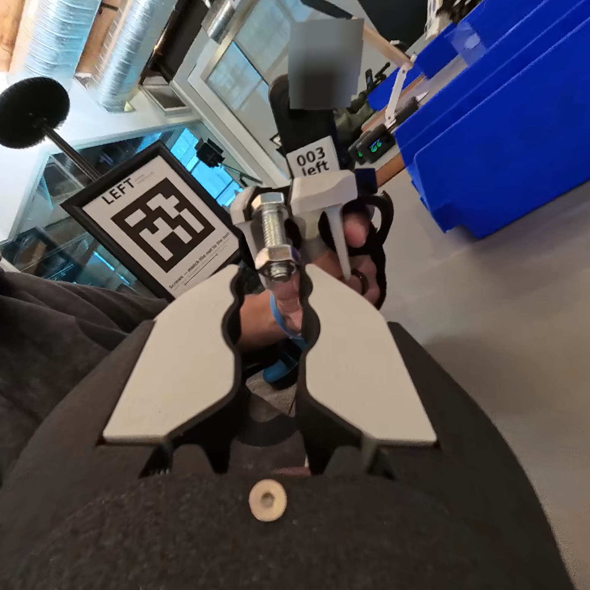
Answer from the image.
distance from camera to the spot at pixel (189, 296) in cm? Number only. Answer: 10.1
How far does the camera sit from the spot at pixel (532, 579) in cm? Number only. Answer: 4.8
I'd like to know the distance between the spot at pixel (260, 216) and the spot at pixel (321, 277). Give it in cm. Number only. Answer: 4.1
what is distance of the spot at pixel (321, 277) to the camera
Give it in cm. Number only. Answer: 11.6
